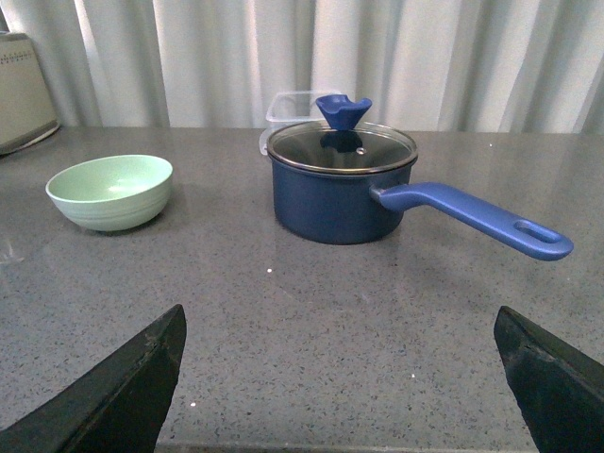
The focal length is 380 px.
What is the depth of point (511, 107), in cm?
77.5
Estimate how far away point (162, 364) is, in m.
0.084
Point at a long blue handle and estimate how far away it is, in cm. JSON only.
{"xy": [472, 217], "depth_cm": 27.8}
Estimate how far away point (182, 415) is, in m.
0.244
